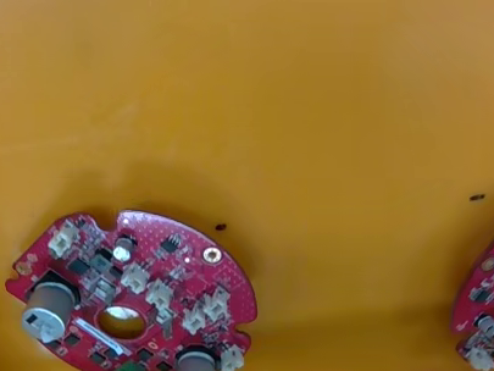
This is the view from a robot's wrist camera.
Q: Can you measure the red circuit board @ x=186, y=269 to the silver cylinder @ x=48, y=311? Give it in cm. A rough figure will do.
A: ~5 centimeters
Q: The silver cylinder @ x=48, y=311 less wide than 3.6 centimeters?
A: yes
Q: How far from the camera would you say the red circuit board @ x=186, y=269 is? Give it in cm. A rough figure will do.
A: ~17 centimeters
